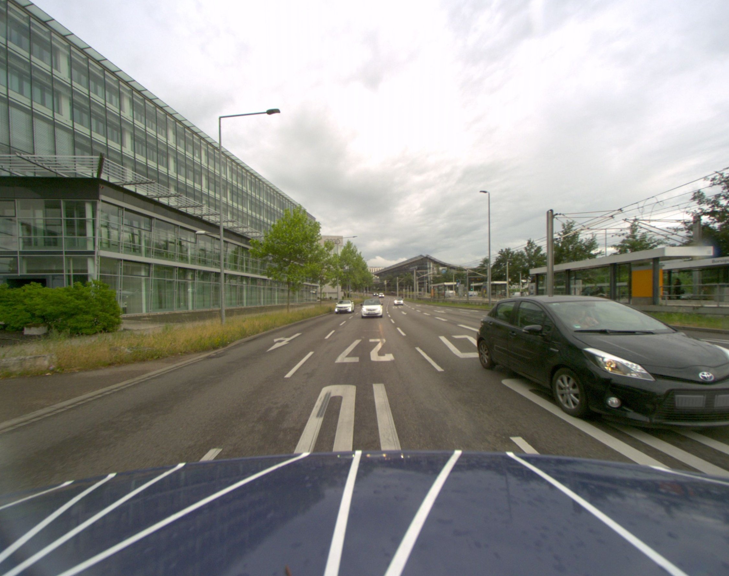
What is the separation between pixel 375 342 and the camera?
36.1ft

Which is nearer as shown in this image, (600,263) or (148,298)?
(600,263)

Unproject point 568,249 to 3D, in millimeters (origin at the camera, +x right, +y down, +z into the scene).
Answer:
(34666, -6425, 51168)

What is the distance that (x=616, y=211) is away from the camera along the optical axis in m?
20.5

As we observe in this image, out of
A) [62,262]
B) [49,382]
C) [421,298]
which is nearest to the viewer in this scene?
[49,382]

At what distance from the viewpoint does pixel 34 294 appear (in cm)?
1319

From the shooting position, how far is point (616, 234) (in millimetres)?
21418

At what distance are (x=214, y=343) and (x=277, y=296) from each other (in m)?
39.6

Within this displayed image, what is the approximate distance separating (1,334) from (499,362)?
19028 millimetres

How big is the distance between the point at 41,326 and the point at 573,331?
18.7m

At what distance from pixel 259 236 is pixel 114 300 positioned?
25.6 metres

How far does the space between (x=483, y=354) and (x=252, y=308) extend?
33.5 metres

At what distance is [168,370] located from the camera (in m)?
7.52

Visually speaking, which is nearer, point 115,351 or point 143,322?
point 115,351

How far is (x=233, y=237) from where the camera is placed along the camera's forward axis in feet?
111

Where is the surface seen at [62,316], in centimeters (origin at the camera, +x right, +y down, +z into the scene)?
(-1419, 136, 1356)

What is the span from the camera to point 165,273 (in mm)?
25455

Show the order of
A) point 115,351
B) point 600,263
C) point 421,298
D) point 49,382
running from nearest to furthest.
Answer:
point 49,382
point 115,351
point 600,263
point 421,298

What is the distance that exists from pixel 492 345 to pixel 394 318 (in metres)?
17.4

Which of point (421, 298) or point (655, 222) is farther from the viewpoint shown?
point (421, 298)

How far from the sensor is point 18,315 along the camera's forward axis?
12504mm

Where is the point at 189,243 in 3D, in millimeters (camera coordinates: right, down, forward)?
(-15995, -4060, 26925)

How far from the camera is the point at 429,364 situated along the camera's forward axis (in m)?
7.29
